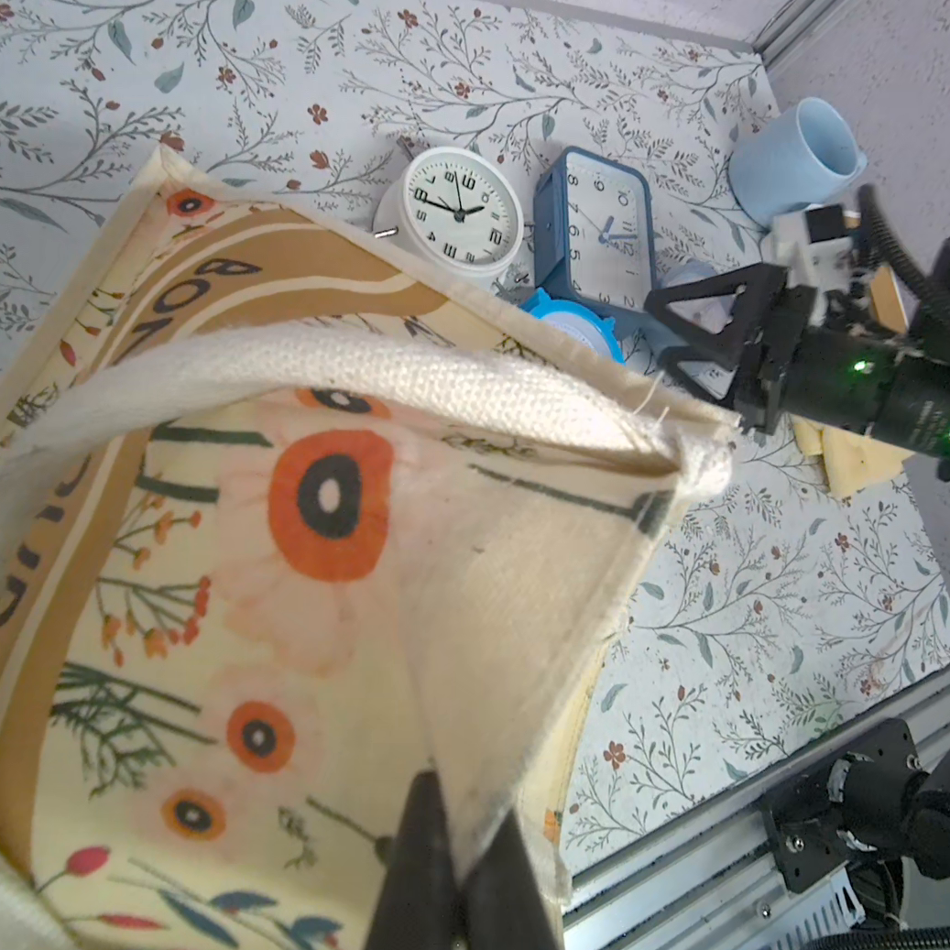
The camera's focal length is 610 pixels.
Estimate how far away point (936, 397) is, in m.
0.348
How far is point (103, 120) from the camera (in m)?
0.408
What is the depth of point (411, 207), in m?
0.435
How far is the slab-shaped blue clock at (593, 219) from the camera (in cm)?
52.7
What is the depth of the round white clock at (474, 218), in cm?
43.8
